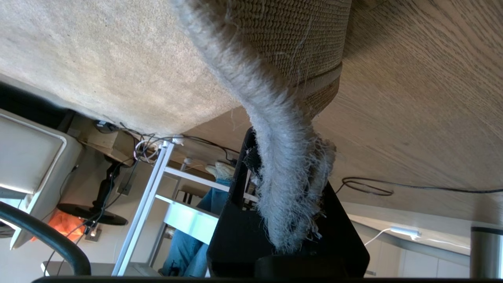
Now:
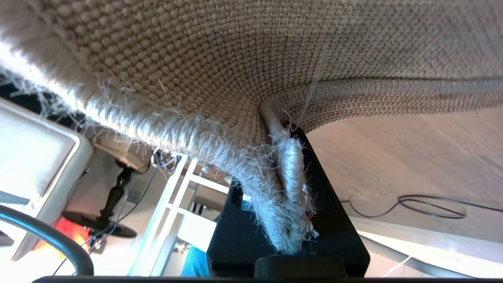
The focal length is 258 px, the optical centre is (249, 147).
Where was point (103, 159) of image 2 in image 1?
[94, 155]
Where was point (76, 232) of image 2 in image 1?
[71, 222]
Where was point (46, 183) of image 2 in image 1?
[39, 179]
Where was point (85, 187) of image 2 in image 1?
[77, 181]
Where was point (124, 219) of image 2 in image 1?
[114, 208]
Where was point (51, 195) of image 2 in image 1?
[44, 190]
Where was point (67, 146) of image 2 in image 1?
[55, 145]
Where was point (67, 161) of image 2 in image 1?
[57, 158]
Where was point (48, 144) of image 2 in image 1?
[38, 145]
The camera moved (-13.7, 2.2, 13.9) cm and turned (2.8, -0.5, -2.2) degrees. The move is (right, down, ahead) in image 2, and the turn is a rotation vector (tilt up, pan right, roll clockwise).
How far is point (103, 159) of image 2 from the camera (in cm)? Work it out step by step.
Same point in image 1: (94, 155)
Lens distortion: small
Corrected for the turn = (94, 155) rotated by (-2.8, 0.5, 2.2) degrees = (96, 162)
Parallax in x = 96 - 103 = -7 px, too small to triangulate
Estimated depth ≈ 172.9 cm
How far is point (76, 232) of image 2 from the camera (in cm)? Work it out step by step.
Same point in image 1: (71, 222)
Lens distortion: small
Corrected for the turn = (71, 222) rotated by (-2.8, 0.5, 2.2) degrees = (69, 228)
Parallax in x = 69 - 76 = -7 px, too small to triangulate
Estimated depth ≈ 149.4 cm
